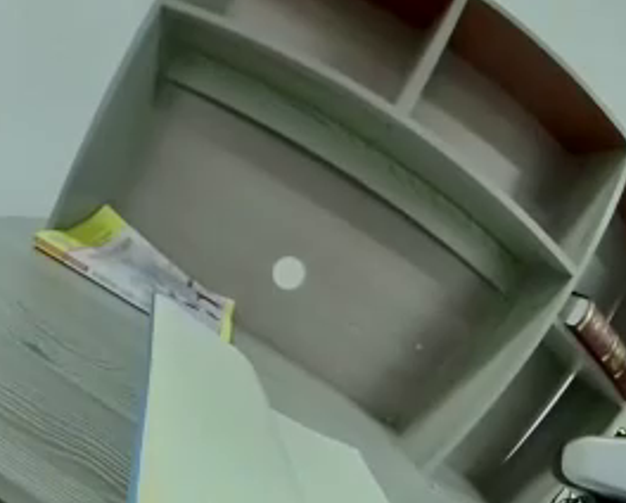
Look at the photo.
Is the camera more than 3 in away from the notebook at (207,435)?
Yes.

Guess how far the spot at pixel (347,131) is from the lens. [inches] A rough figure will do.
22

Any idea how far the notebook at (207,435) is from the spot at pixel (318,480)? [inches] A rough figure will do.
7

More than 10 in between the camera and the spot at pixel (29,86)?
Yes.

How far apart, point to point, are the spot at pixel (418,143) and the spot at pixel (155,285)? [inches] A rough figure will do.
14

